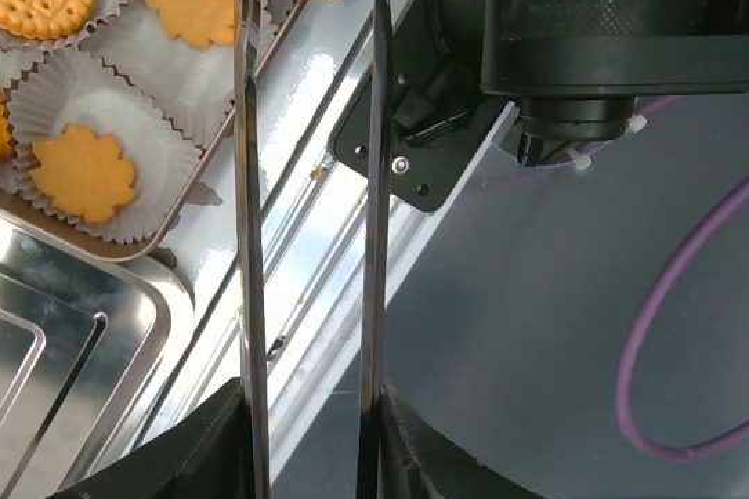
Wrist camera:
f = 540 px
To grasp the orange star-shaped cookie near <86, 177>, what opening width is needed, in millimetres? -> 39 mm
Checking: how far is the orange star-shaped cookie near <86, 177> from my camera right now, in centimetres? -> 23.8 cm
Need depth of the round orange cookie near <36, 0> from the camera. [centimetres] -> 20.7 cm
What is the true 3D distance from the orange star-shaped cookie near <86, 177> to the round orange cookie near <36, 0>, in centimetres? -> 7.0 cm
